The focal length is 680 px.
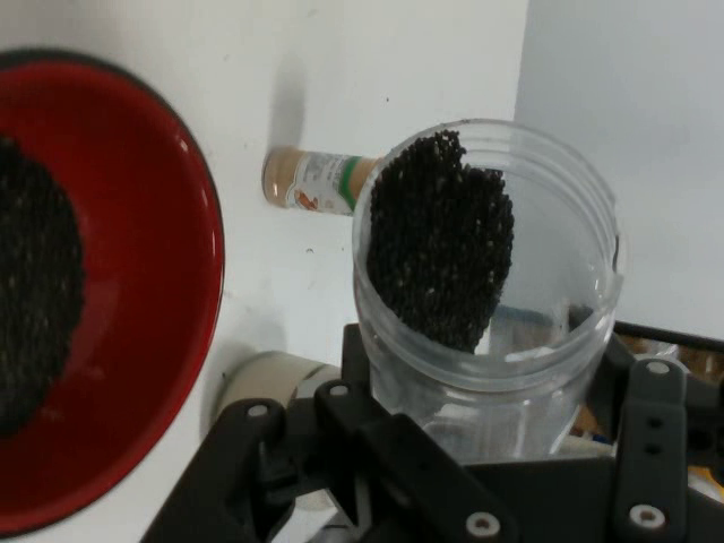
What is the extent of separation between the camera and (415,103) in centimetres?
57.9

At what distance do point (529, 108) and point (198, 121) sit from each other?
0.858 metres

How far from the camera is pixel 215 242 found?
0.282 meters

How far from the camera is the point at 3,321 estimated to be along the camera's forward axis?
0.804ft

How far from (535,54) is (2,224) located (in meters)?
0.966

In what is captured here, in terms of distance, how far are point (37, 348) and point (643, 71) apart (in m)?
0.968

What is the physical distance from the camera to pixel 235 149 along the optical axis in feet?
1.239

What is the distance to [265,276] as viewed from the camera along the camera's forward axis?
0.422 metres

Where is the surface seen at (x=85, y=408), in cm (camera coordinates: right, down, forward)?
(-10.7, 5.4, 26.7)

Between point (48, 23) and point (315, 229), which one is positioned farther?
point (315, 229)

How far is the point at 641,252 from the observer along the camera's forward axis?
1.130 m

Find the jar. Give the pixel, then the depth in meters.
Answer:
[533, 375], 0.150 meters

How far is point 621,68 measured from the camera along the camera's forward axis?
3.335 feet

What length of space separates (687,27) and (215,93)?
83.5 cm

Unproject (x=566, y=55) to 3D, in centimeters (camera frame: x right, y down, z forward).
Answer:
(30.8, -32.7, 104.6)

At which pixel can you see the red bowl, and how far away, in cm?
(158,294), 28.8 cm

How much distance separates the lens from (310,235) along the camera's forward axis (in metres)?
0.463

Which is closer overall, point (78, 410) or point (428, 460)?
point (428, 460)

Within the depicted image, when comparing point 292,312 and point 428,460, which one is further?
point 292,312
